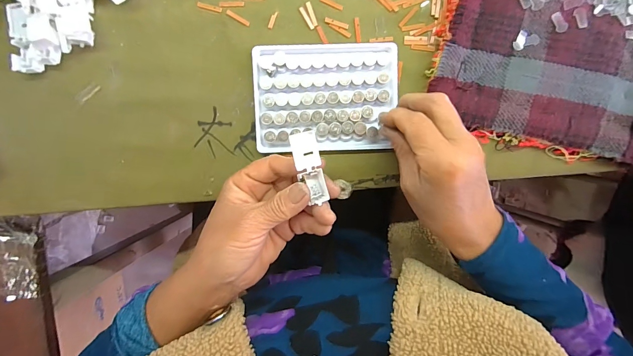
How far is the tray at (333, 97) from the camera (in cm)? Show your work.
Edge pixels: (253, 97), (398, 97)
Actual span ≈ 13.1 cm
Apparent span = 398 - 253 = 145 px
Focal length ≈ 310 px
Depth = focal length × actual span / apparent span = 310 × 13.1 / 145 = 28.0 cm
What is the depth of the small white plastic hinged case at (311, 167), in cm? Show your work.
Edge pixels: (300, 132), (317, 205)
Actual span ≈ 5.7 cm
Apparent span = √((317 - 300)² + (205 - 132)²) = 75 px
Depth = focal length × actual span / apparent span = 310 × 5.7 / 75 = 23.6 cm
